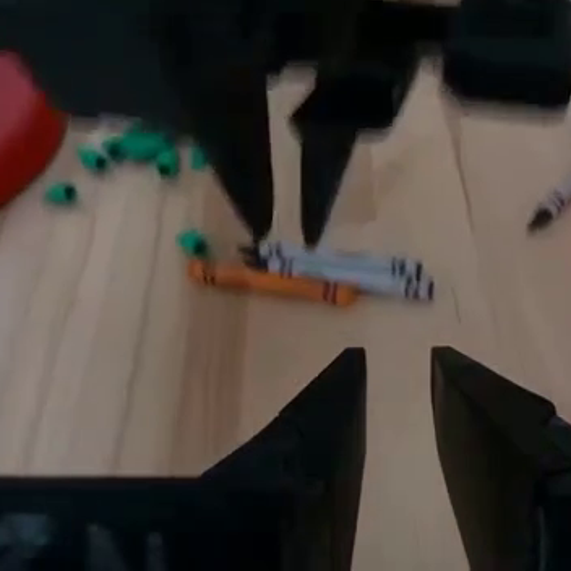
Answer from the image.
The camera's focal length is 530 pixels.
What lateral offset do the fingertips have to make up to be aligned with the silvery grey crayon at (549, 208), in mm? Should be 82 mm right.
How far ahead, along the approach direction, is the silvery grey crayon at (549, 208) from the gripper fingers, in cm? 15.9 cm more.
